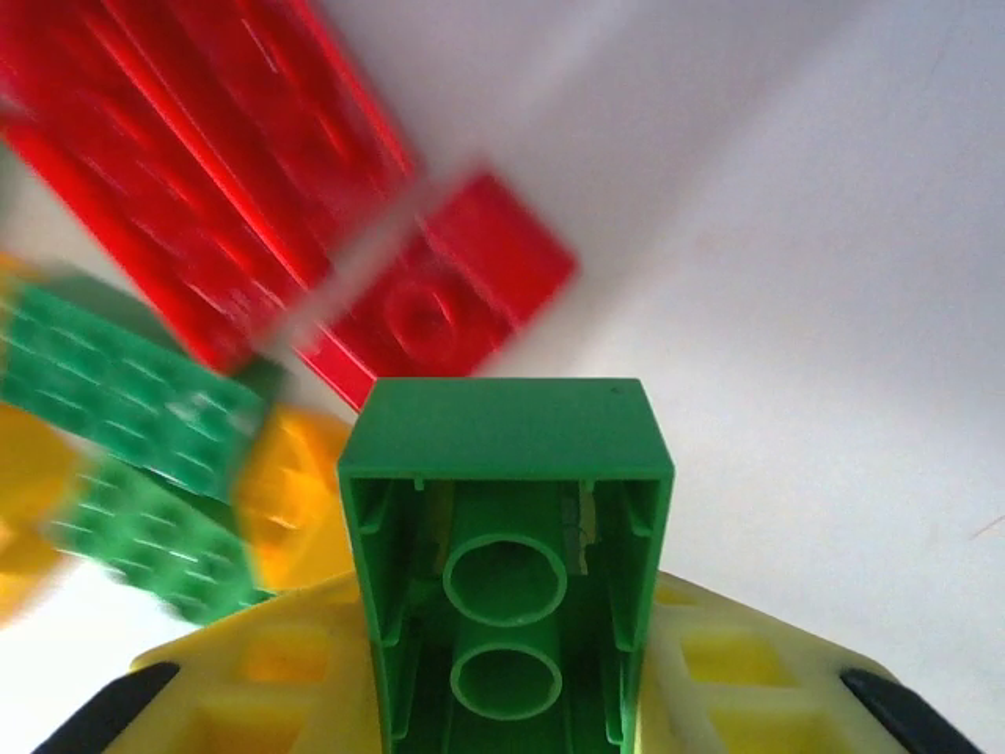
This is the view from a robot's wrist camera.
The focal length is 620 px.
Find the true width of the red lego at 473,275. Around 2.7 cm, I'd say.
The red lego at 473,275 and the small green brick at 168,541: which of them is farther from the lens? I think the small green brick.
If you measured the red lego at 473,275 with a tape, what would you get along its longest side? I'd put the red lego at 473,275 at 5.6 cm.
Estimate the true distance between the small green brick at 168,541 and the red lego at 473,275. roughly 10.2 cm
